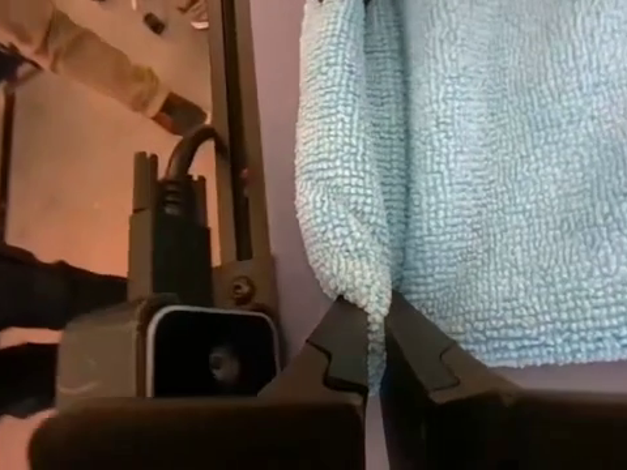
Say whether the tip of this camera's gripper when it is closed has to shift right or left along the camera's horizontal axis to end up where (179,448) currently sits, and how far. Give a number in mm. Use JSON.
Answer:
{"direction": "left", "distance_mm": 24}

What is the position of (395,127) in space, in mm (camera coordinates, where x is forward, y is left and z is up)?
(133, -26, 34)

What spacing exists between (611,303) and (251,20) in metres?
0.166

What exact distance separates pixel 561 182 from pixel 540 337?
4.2 cm

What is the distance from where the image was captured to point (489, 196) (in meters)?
0.120

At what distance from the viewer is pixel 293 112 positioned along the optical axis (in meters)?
0.157

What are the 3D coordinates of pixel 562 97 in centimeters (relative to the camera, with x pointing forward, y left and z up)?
(11.8, -7.1, 3.9)

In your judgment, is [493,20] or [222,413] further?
[493,20]

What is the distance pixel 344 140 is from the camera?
0.109m

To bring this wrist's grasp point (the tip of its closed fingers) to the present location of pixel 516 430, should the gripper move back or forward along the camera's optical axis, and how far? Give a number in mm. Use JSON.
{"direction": "back", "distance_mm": 72}

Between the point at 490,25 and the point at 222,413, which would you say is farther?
the point at 490,25

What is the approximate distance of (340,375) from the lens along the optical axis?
63 millimetres

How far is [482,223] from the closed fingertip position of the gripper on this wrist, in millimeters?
43

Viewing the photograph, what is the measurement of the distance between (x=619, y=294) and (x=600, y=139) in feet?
0.138

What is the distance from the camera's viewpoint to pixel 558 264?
0.351 ft

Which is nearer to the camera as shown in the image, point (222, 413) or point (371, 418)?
point (222, 413)

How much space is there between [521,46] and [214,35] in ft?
0.411

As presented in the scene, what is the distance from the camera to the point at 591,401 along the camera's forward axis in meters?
0.034

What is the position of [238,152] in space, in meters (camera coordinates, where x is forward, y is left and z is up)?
(0.163, 0.029, 0.032)

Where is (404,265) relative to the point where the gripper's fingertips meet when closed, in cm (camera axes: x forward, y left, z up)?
(1.4, -1.4, 1.0)

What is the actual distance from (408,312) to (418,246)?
1.49 inches

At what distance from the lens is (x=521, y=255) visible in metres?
0.112

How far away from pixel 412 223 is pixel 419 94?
4.2 cm

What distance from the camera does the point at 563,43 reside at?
0.120 m

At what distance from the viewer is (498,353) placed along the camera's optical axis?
108mm
